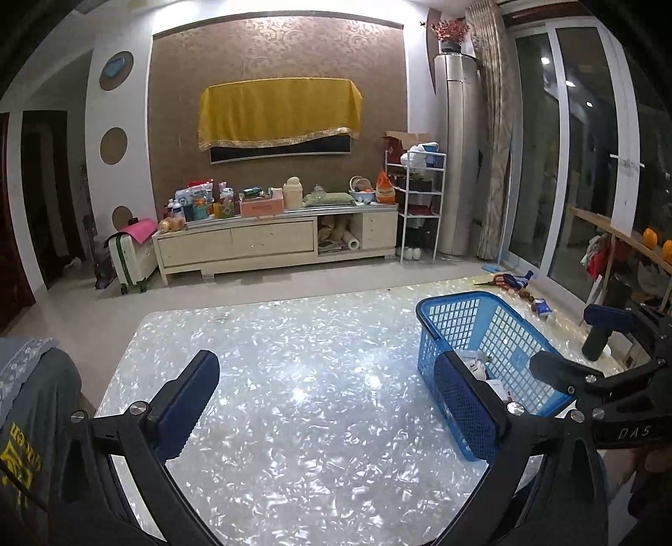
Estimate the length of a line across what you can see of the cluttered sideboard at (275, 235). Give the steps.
Physical span ≈ 37.8 cm
Endpoints: (273, 215), (280, 267)
Apparent span = √((280 − 273)² + (267 − 215)²) = 52 px
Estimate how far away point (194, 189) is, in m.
1.659
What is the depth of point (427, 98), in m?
1.806
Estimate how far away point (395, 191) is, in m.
1.889
